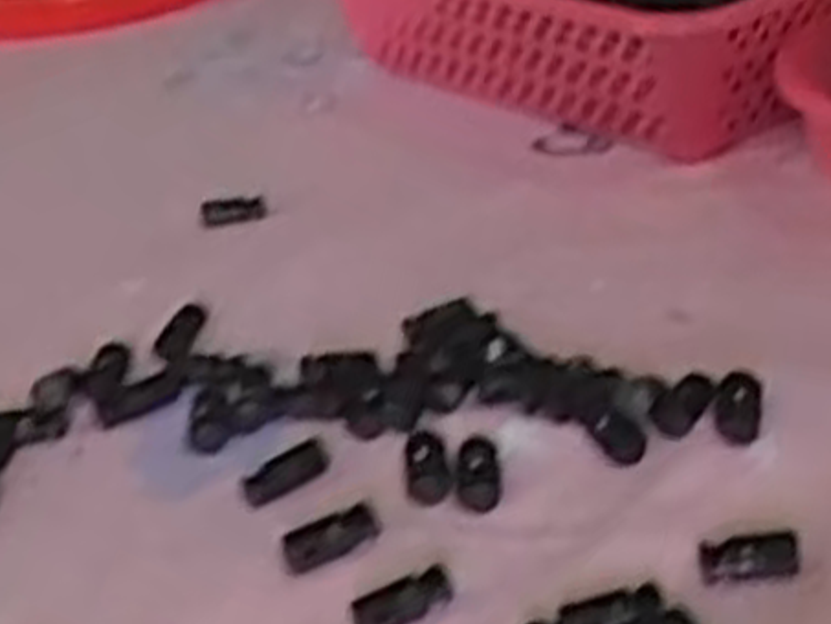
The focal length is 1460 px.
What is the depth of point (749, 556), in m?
0.399
